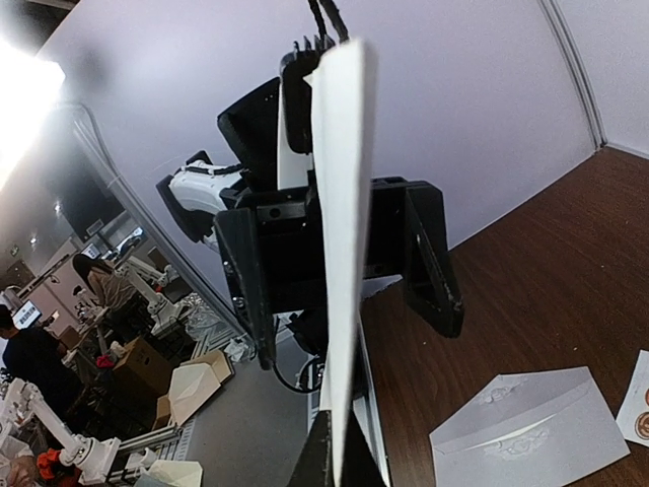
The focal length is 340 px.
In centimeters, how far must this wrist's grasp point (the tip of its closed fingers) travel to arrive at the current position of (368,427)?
43.2

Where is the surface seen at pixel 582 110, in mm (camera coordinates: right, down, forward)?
(608, -315, 630)

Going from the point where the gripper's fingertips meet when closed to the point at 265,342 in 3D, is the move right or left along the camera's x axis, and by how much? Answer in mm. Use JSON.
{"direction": "left", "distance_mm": 25}

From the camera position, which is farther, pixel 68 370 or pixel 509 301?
pixel 68 370

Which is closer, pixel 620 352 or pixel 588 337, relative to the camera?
pixel 620 352

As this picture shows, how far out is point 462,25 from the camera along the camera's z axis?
1.842 ft

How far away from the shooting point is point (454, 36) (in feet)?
1.872

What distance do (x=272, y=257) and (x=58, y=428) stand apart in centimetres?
96.8

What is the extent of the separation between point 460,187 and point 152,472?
905mm

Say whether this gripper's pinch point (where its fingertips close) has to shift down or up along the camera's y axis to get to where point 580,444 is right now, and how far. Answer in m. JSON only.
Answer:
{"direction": "down", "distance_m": 0.164}

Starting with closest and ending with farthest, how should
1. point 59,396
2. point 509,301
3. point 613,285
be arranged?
point 613,285
point 509,301
point 59,396

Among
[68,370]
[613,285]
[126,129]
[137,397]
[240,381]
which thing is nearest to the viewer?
[613,285]

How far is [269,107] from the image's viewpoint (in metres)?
0.224

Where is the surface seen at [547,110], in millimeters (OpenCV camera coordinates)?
(492, -296, 632)

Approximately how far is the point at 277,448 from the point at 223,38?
746 millimetres

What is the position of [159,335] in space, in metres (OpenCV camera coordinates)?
(-0.705, 0.391, 1.277)

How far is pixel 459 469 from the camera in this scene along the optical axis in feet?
1.063

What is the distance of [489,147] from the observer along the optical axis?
2.172 feet

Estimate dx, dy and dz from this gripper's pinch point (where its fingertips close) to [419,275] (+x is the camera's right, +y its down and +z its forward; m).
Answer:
(0.046, -0.036, 0.085)

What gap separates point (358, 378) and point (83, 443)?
80.9cm

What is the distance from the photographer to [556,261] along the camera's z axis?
485 millimetres

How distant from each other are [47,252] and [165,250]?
11.964ft

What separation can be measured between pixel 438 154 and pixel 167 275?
1078 millimetres

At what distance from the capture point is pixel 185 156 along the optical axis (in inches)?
25.16

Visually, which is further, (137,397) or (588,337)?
(137,397)

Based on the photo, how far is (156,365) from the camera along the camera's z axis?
2.677 meters

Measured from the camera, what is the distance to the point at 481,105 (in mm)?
627
